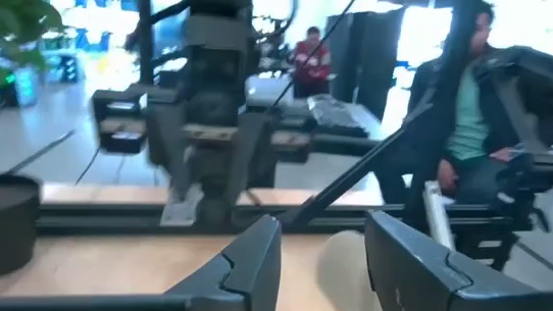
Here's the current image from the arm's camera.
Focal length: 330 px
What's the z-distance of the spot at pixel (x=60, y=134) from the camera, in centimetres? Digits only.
343.7
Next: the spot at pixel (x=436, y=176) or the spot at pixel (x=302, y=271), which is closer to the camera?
spot at pixel (x=302, y=271)
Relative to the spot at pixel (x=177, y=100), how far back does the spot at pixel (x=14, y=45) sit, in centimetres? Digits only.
6.6
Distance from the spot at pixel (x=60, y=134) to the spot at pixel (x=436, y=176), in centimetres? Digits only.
380.6
